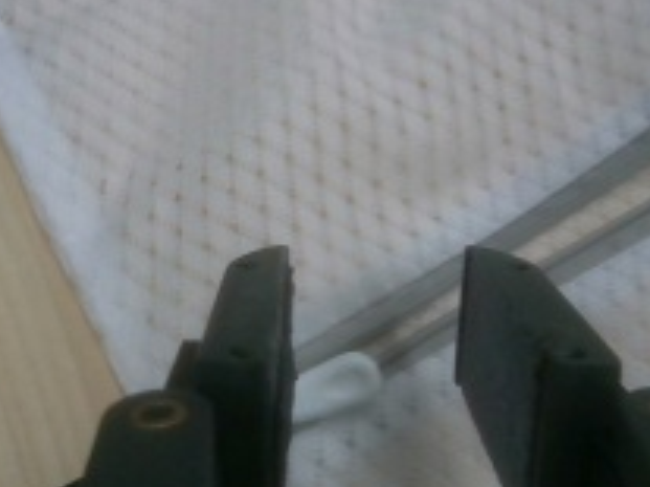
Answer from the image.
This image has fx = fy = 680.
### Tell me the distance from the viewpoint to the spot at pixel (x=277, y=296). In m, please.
0.088 m

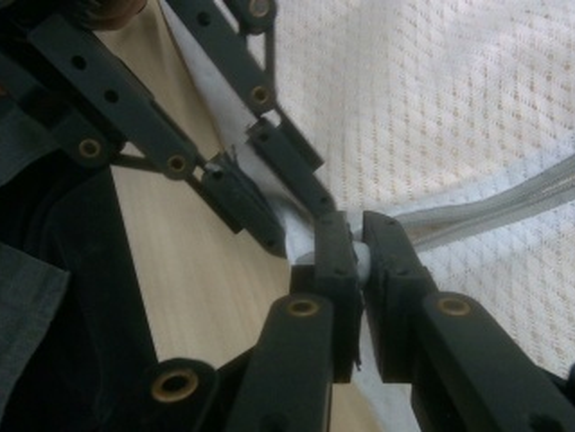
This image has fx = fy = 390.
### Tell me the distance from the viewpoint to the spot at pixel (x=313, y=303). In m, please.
0.071 m

